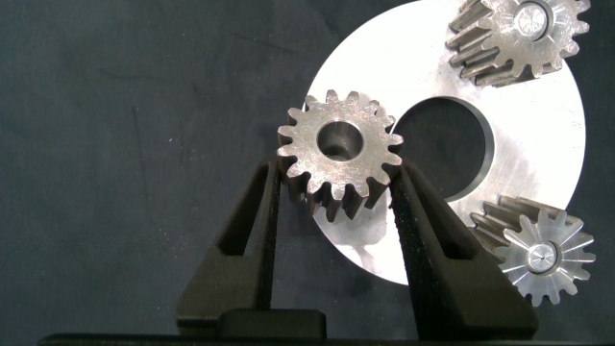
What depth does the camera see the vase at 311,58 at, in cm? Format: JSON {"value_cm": null}
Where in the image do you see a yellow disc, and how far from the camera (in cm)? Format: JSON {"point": null, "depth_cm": null}
What's the range from the camera to the white disc at 538,173, in cm? Format: JSON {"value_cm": 15.4}
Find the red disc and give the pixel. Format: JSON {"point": null}
